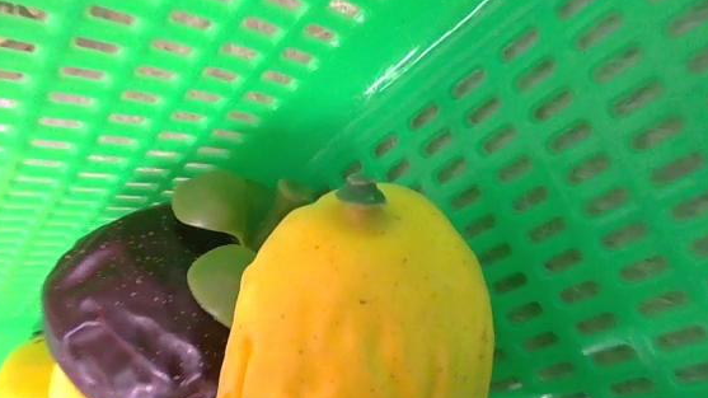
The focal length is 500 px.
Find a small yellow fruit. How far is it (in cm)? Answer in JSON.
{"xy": [355, 366], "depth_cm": 7.3}
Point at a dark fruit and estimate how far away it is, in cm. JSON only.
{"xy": [132, 333], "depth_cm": 10.5}
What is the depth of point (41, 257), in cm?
14.7
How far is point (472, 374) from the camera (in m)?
0.079
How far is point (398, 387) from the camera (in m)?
0.073
